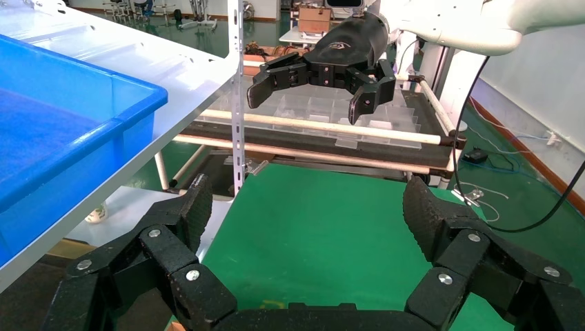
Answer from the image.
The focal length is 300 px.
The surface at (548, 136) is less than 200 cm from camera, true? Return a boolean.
False
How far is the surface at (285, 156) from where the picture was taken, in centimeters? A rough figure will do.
107 cm
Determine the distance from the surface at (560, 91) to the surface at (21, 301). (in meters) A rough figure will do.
3.33 m
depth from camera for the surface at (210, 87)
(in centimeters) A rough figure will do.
59 cm
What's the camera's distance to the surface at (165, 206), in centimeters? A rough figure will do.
13 cm
